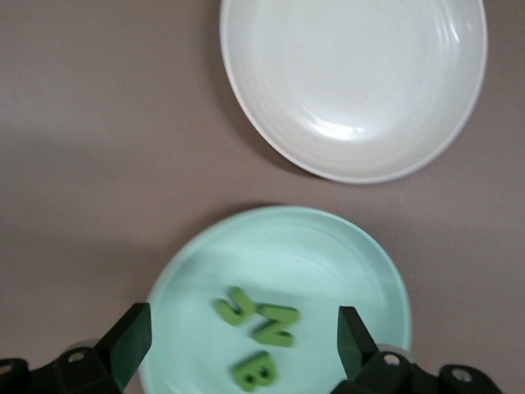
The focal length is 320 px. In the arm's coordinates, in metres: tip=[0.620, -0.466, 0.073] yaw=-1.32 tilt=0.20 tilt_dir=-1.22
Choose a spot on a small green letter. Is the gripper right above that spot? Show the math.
Small green letter: pixel (244, 308)
Where the gripper would land: (231, 278)
Error right in the picture ≈ 0.008 m
Error up in the picture ≈ -0.023 m
Picture right, in the arm's axes = (cos(yaw), sin(yaw)) = (cos(-1.32), sin(-1.32)) = (0.248, -0.969)
Picture up, in the arm's axes = (-sin(yaw), cos(yaw)) = (0.969, 0.248)
Move = error right * picture right + error up * picture up = 0.008 * (0.248, -0.969) + (-0.023) * (0.969, 0.248) = (-0.020, -0.013) m
Goal = tip + move = (0.620, -0.466) + (-0.020, -0.013) = (0.600, -0.479) m
Distance to move = sqrt((-0.020)^2 + (-0.013)^2) = 0.024 m
Lined up (within 0.02 m)? 0.024 >= 0.02, so no
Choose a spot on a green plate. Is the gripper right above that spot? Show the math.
Green plate: pixel (301, 258)
Where the gripper would land: (231, 278)
Error right in the picture ≈ 0.053 m
Error up in the picture ≈ 0.011 m
Picture right, in the arm's axes = (cos(yaw), sin(yaw)) = (cos(-1.32), sin(-1.32)) = (0.248, -0.969)
Picture up, in the arm's axes = (-sin(yaw), cos(yaw)) = (0.969, 0.248)
Move = error right * picture right + error up * picture up = 0.053 * (0.248, -0.969) + 0.011 * (0.969, 0.248) = (0.024, -0.049) m
Goal = tip + move = (0.620, -0.466) + (0.024, -0.049) = (0.644, -0.515) m
Distance to move = sqrt(0.024^2 + (-0.049)^2) = 0.055 m
Lined up (within 0.02 m)? 0.055 >= 0.02, so no
